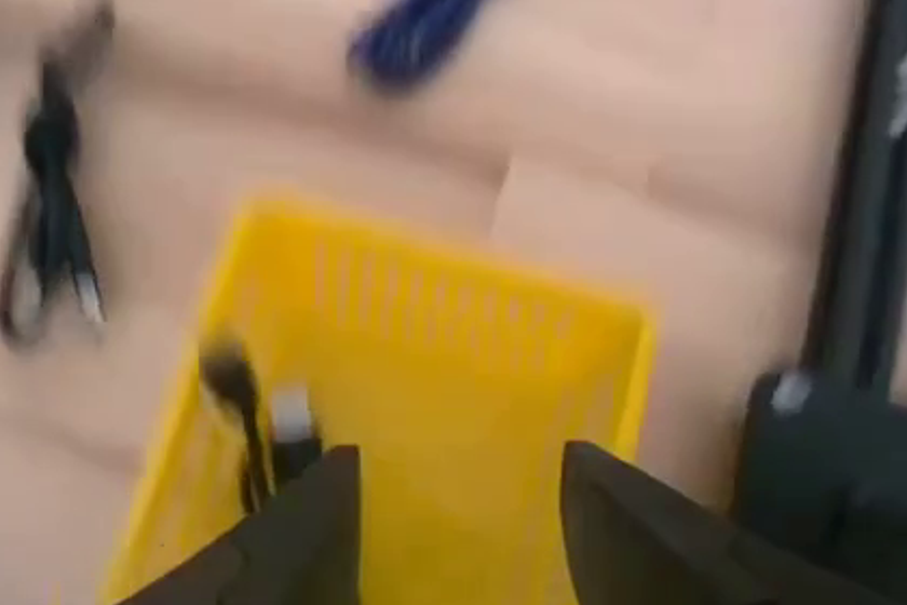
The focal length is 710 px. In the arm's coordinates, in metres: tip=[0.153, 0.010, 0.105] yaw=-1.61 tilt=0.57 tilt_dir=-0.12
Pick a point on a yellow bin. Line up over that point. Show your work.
Yellow bin: pixel (465, 361)
Going straight down, the gripper lands at: (413, 486)
Error right in the picture ~ 0.016 m
Error up in the picture ~ 0.041 m
Picture right, in the arm's axes = (cos(yaw), sin(yaw)) = (cos(-1.61), sin(-1.61)) = (-0.039, -0.999)
Picture up, in the arm's axes = (-sin(yaw), cos(yaw)) = (0.999, -0.039)
Move = error right * picture right + error up * picture up = 0.016 * (-0.039, -0.999) + 0.041 * (0.999, -0.039) = (0.040, -0.018) m
Target = tip + move = (0.153, 0.010) + (0.040, -0.018) = (0.193, -0.008) m
Length of the move = sqrt(0.040**2 + (-0.018)**2) = 0.044 m
Lined up before moving (within 0.02 m)? 0.044 >= 0.02, so no
